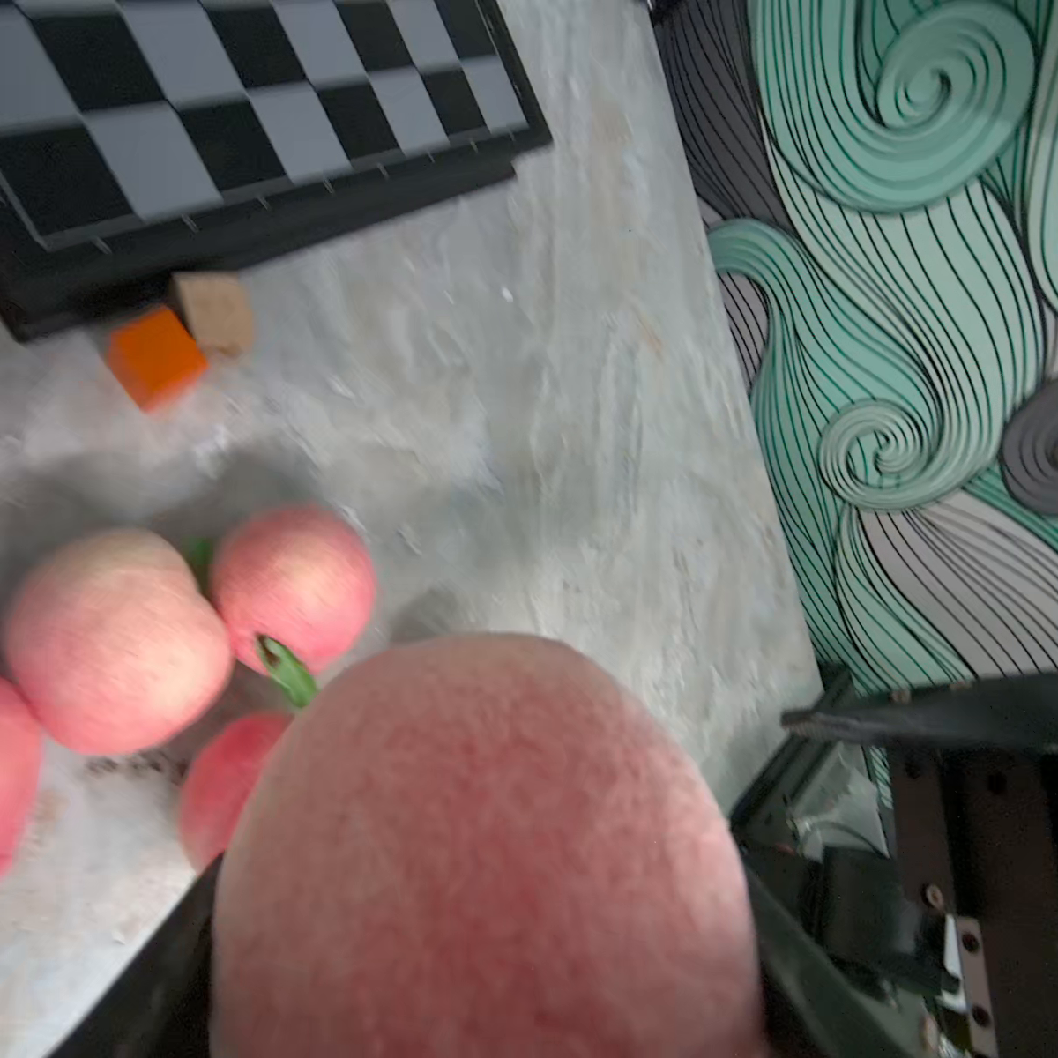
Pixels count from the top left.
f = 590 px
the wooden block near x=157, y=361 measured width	3.7 centimetres
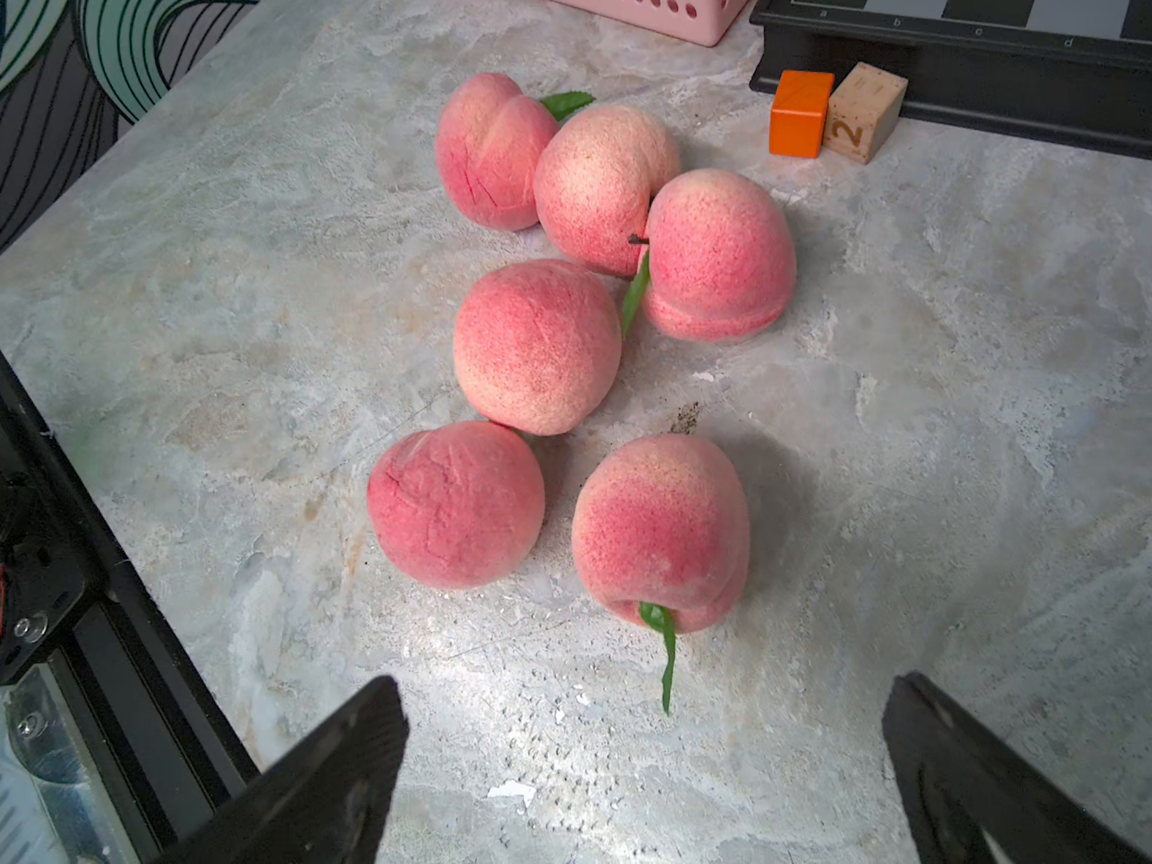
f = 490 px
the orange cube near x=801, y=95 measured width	3.0 centimetres
